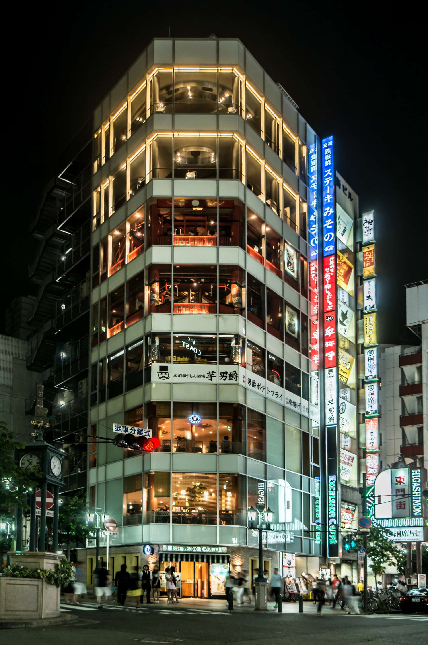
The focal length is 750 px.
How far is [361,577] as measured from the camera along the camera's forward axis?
6550cm

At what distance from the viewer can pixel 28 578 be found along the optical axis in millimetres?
22062

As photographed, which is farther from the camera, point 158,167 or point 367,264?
point 367,264

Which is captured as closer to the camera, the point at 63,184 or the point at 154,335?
the point at 154,335

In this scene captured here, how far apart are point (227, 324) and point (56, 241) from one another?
26151mm

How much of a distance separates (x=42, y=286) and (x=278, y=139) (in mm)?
27129

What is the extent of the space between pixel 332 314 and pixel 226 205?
12838 millimetres

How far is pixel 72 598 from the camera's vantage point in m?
33.7

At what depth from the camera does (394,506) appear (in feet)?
186

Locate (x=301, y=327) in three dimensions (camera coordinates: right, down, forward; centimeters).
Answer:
(650, 38, 5566)

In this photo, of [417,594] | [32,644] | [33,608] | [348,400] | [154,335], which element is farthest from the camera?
[348,400]

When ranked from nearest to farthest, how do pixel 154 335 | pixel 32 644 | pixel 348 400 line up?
1. pixel 32 644
2. pixel 154 335
3. pixel 348 400

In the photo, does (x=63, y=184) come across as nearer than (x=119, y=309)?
No

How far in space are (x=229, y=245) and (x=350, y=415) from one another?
2191 cm

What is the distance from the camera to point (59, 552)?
30328 mm

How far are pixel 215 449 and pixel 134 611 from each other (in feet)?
56.9

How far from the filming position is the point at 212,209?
5034 centimetres

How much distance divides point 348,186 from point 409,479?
2784 cm

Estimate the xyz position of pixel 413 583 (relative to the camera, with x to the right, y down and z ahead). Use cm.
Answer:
(1564, 2045, 5884)

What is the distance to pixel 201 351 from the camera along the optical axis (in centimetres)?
4775

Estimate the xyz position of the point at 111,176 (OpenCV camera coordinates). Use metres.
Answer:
(-7.65, -10.93, 56.12)

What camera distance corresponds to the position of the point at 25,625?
2062 centimetres

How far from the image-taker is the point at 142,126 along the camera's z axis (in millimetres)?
52812
